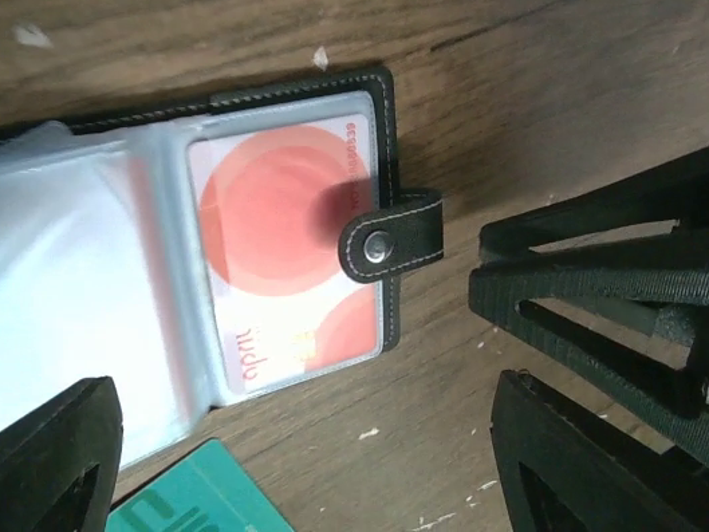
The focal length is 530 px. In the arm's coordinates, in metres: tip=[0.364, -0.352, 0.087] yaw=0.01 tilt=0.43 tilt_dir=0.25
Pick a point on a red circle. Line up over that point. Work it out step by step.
Red circle: at (282, 196)
Spot straight below the gripper: (214, 266)
Gap right in the image ≈ 0.021 m
Gap up in the image ≈ 0.019 m
Image right, in the arm's axes = (cos(yaw), sin(yaw)) = (cos(0.01), sin(0.01)) = (1.000, 0.010)
Image up, in the arm's axes = (-sin(yaw), cos(yaw)) = (-0.010, 1.000)
Move = gap right × image right + gap up × image up = 0.021 × (1.000, 0.010) + 0.019 × (-0.010, 1.000) = (0.021, 0.019) m
Target = tip + move = (0.364, -0.352) + (0.021, 0.019) = (0.385, -0.333) m
Length of the move = √(0.021² + 0.019²) = 0.028 m
Lined up before the move (within 0.02 m)? 0.028 ≥ 0.02, so no
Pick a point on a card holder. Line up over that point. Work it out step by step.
Card holder: at (216, 160)
Spot straight below the gripper: (214, 266)
Gap right in the image ≈ 0.002 m
Gap up in the image ≈ 0.031 m
Image right, in the arm's axes = (cos(yaw), sin(yaw)) = (cos(0.01), sin(0.01)) = (1.000, 0.010)
Image up, in the arm's axes = (-sin(yaw), cos(yaw)) = (-0.010, 1.000)
Move = gap right × image right + gap up × image up = 0.002 × (1.000, 0.010) + 0.031 × (-0.010, 1.000) = (0.002, 0.031) m
Target = tip + move = (0.364, -0.352) + (0.002, 0.031) = (0.366, -0.321) m
Length of the move = √(0.002² + 0.031²) = 0.031 m
Lined up before the move (within 0.02 m)? 0.031 ≥ 0.02, so no
